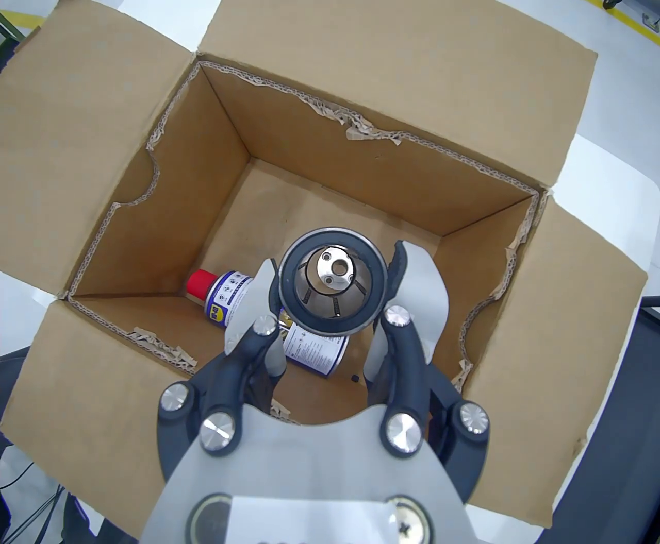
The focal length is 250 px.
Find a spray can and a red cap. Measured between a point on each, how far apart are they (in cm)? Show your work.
Spray can: pixel (220, 293), depth ~ 26.5 cm
Red cap: pixel (198, 286), depth ~ 28.3 cm
Offset in the image plane ~ 3.4 cm
Depth offset = 28.3 - 26.5 = 1.8 cm
Distance = sqrt(offset in the image plane**2 + depth offset**2) = sqrt(3.4**2 + 1.8**2) = 3.8 cm
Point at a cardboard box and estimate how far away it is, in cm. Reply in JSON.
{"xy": [427, 123], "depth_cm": 17.9}
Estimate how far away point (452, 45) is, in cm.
17.1
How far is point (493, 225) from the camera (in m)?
0.215
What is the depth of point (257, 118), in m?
0.251
